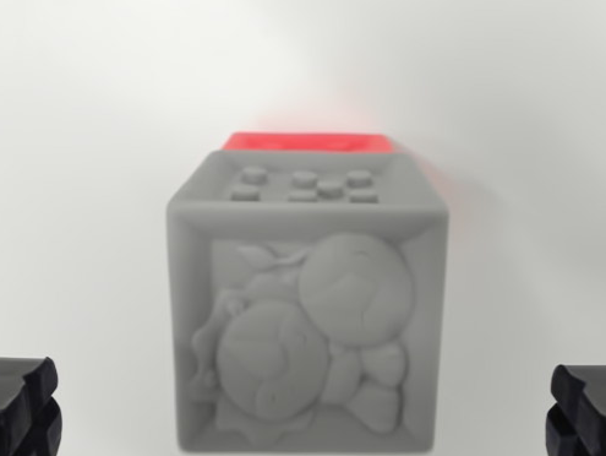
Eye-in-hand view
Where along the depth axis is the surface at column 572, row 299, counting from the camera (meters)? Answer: 0.236 m
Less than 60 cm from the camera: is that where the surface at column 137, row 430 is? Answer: yes
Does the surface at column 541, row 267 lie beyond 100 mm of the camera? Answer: yes
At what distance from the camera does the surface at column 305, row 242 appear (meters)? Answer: 0.122 m
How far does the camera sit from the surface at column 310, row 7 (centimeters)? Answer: 20.8 cm
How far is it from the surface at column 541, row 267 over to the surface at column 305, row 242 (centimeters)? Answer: 14.3 cm
